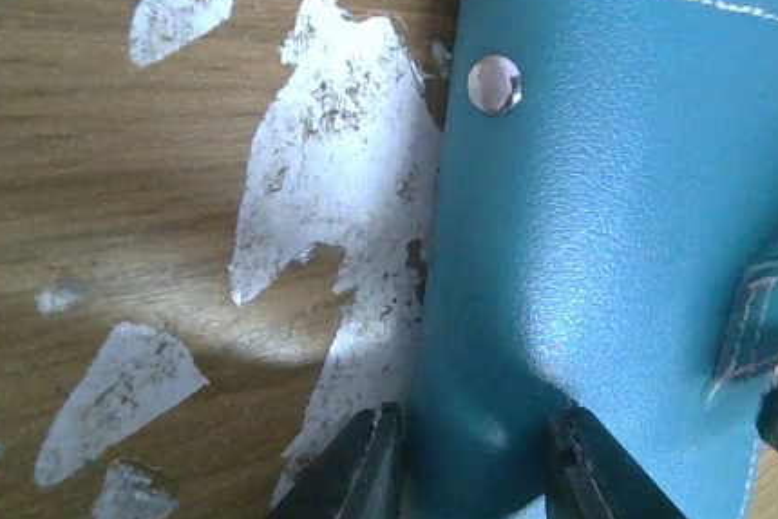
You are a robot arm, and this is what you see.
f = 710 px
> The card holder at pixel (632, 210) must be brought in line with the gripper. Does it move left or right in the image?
left
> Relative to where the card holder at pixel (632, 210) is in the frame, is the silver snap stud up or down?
up
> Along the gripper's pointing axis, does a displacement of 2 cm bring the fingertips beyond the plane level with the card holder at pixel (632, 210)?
yes
